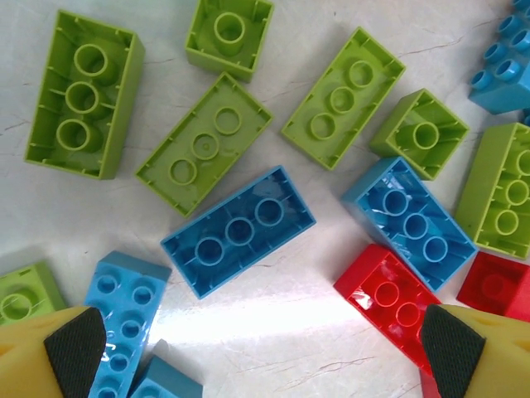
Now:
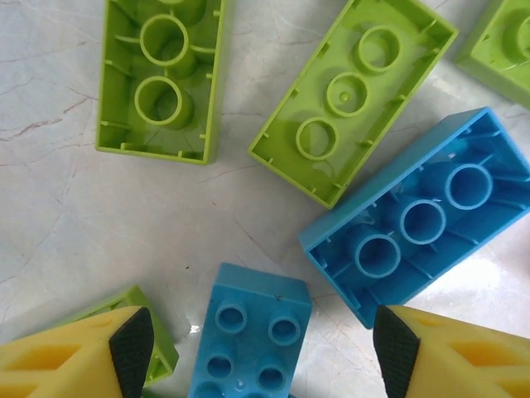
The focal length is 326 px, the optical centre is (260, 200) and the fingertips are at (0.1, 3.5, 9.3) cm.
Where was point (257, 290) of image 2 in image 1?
[129, 268]
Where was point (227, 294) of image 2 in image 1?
[106, 269]
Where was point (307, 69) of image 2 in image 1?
[178, 127]
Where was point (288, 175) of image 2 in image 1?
[160, 193]
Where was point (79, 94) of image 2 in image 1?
[18, 119]
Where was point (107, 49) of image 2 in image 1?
[41, 97]
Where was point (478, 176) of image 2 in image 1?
[275, 206]
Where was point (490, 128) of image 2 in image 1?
[283, 177]
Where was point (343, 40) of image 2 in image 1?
[205, 111]
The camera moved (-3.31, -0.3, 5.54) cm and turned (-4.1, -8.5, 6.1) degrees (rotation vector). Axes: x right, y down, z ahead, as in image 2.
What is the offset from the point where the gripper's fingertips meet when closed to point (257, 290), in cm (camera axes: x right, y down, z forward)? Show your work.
In image 1: (129, 268)
Lens distortion: small
Without the rotation = (129, 268) rotated by (4.1, 8.5, -6.1) degrees = (190, 252)
Parallax in x = 190 − 257 = -67 px
Pixels from centre = 190 − 260 = -70 px
Depth = (focal length × move right − pixels from centre × move ahead) ÷ parallax = (326 × (-3.31) − (-70) × 5.54) ÷ (-67) = (-1079.06 − (-387.8)) ÷ (-67) = -691.26 ÷ (-67) = 10.3 cm
Right of the camera = (x − centre x) × depth ÷ focal length = (257 − 260) × 10.3 ÷ 326 = -0.1 cm
Down from the camera = (y − centre y) × depth ÷ focal length = (290 − 200) × 10.3 ÷ 326 = 2.8 cm
From the fingertips = (right, down, depth) − fingertips = (-0.1, 2.8, 10.3) − (0.1, 3.5, 9.3) = (-0.2, -0.7, 1.0) cm
Between the fingers? maybe
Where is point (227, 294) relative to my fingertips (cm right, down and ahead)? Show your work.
In image 1: (106, 269)
Lens distortion: small
Without the rotation = (106, 269) rotated by (4.1, 8.5, -6.1) degrees = (169, 254)
Parallax in x = 169 − 227 = -58 px
Pixels from centre = 169 − 260 = -91 px
Depth = (focal length × move right − pixels from centre × move ahead) ÷ parallax = (326 × (-3.31) − (-91) × 5.54) ÷ (-58) = (-1079.06 − (-504.14)) ÷ (-58) = -574.92 ÷ (-58) = 9.9 cm
Right of the camera = (x − centre x) × depth ÷ focal length = (227 − 260) × 9.9 ÷ 326 = -1.0 cm
Down from the camera = (y − centre y) × depth ÷ focal length = (294 − 200) × 9.9 ÷ 326 = 2.9 cm
From the fingertips = (right, down, depth) − fingertips = (-1.0, 2.9, 9.9) − (0.1, 3.5, 9.3) = (-1.1, -0.6, 0.6) cm
Between the fingers? maybe
